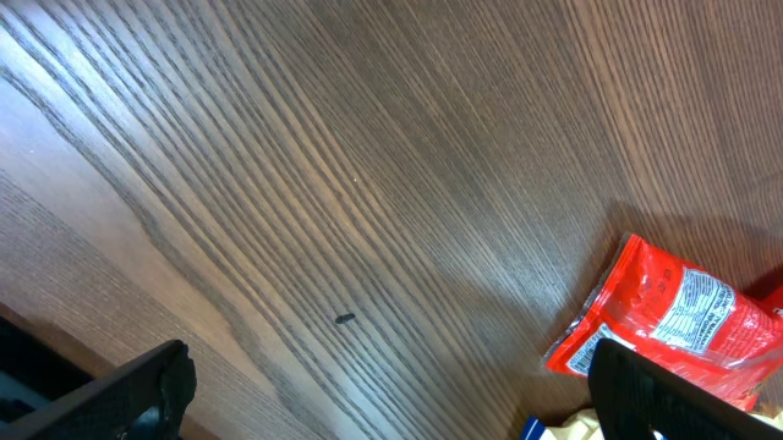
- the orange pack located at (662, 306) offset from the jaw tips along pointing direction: 5 inches
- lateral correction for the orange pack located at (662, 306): right
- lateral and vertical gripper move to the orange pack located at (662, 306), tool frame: right by 6 inches, then down by 3 inches
